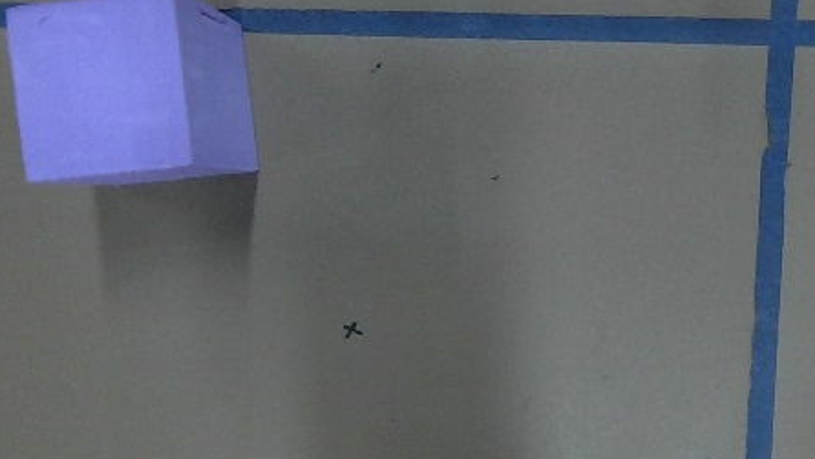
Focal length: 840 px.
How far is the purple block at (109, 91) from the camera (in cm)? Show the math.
True size ≈ 8.1 cm
Edges: (17, 102), (247, 75)
Size in pixels = sqrt((247 - 17)^2 + (102 - 75)^2) = 232 px
Distance from the camera = focal length * true size / size in pixels = 840 * 8.1 / 232 = 29.3 cm
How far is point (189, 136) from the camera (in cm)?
28.3
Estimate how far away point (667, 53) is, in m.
0.330
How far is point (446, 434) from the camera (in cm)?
34.4
